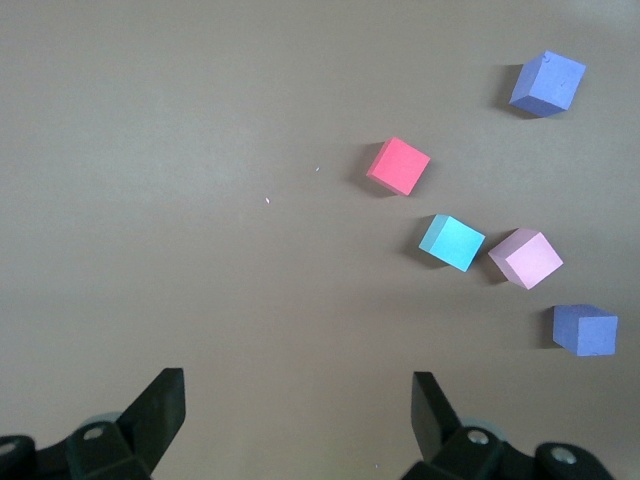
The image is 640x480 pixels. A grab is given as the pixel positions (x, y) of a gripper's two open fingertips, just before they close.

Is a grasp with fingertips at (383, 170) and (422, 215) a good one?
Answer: No

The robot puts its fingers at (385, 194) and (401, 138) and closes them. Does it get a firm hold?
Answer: Yes

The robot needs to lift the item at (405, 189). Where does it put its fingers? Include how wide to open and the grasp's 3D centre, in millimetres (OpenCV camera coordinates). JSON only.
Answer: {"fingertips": [[372, 153], [419, 181]], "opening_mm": 81, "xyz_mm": [106, -111, 560]}

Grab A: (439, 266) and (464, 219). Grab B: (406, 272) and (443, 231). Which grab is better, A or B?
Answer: A

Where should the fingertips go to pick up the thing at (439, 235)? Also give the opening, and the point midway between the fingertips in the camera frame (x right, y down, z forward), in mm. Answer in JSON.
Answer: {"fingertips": [[433, 262], [462, 218]], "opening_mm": 77, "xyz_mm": [186, -6, 577]}

